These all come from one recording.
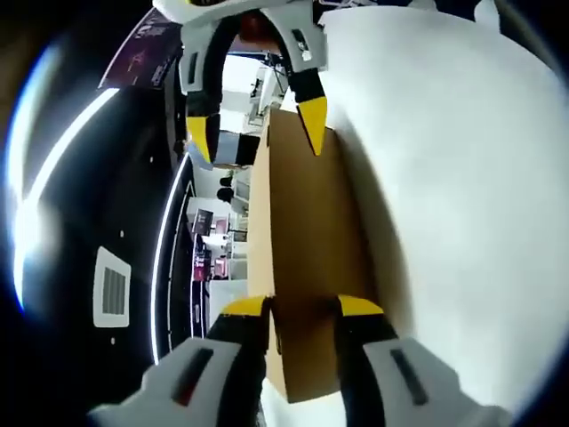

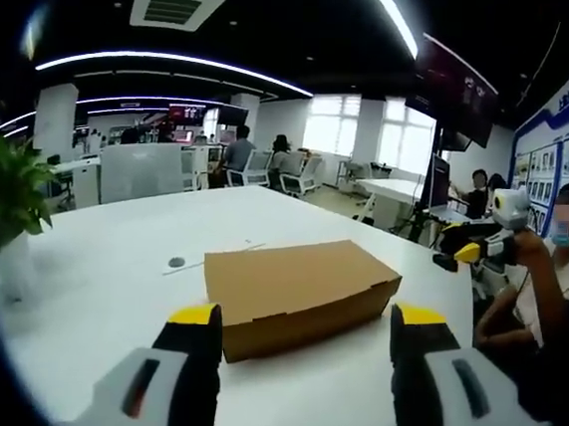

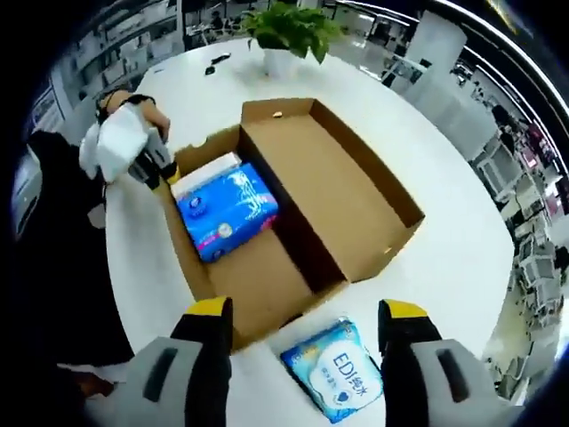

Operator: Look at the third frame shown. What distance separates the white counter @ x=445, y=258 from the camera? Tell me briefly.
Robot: I'd estimate 32.0cm.
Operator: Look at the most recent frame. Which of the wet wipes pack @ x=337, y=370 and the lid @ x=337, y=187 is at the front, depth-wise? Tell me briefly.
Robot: Closer: the wet wipes pack
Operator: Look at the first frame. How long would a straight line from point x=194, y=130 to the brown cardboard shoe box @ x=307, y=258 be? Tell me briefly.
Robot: I get 13.5cm.
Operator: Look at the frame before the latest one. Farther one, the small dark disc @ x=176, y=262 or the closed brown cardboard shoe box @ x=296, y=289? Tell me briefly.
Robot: The small dark disc is more distant.
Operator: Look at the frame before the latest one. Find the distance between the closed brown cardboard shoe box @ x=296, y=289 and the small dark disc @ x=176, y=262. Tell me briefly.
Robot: About 31.0cm.
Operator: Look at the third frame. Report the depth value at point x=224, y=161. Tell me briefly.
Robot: About 27.5cm from the camera.
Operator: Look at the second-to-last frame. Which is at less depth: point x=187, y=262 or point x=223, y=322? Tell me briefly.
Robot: Point x=223, y=322 is in front.
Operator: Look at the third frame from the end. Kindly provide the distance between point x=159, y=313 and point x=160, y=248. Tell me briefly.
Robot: Estimated: 173.2cm.
